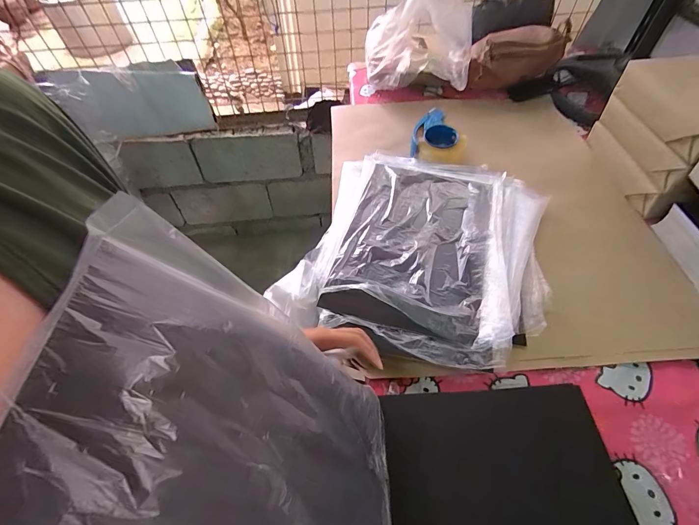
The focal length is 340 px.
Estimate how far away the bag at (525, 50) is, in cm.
97.7
